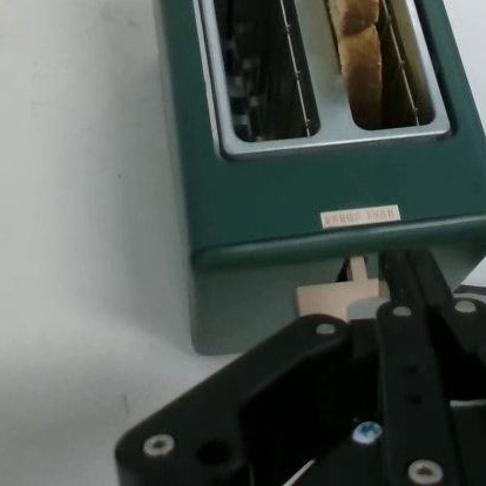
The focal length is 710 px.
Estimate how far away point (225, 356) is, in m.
0.39
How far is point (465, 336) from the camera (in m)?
0.14
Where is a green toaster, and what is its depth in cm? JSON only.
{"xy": [295, 191], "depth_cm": 26.0}
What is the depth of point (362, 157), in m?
0.27
